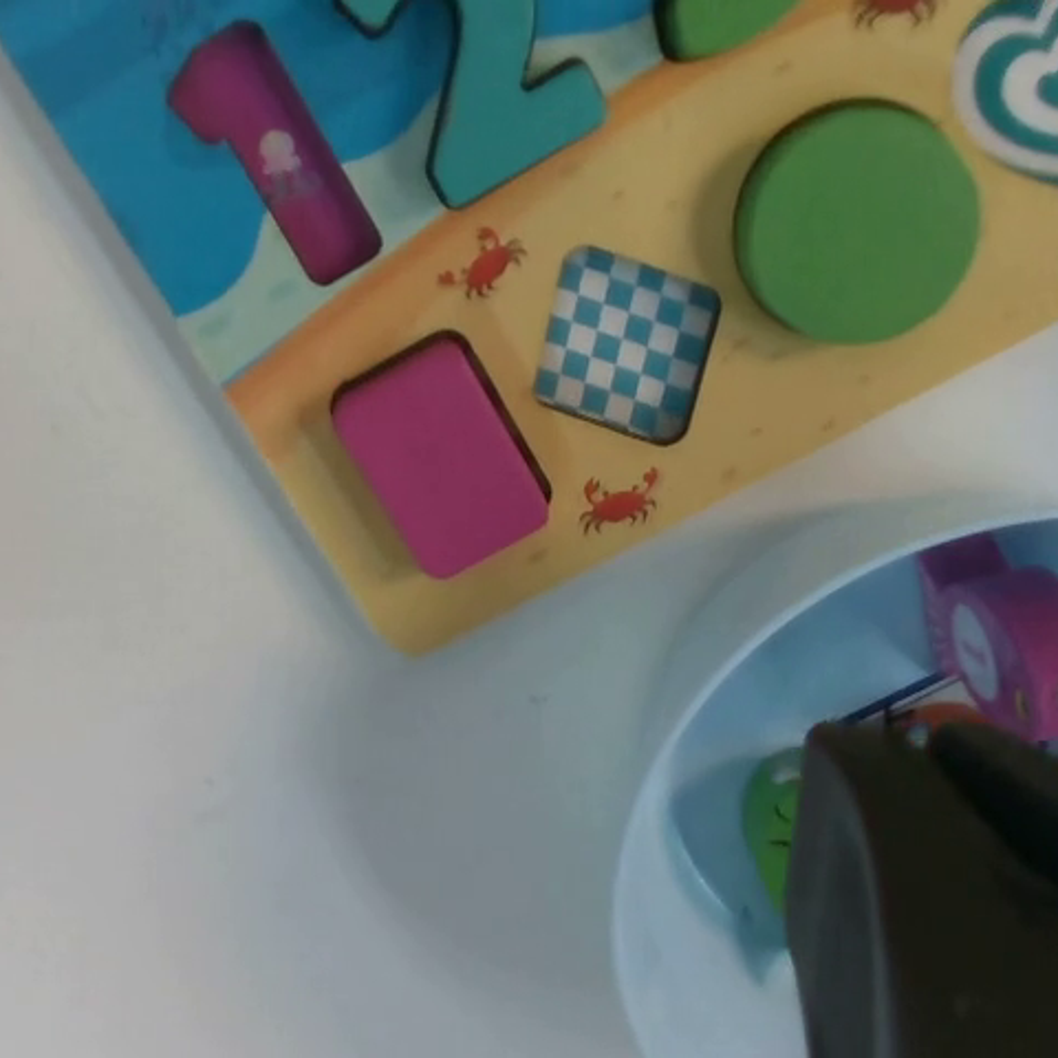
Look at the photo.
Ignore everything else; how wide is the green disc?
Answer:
1.3 inches
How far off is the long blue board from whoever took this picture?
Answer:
7.8 inches
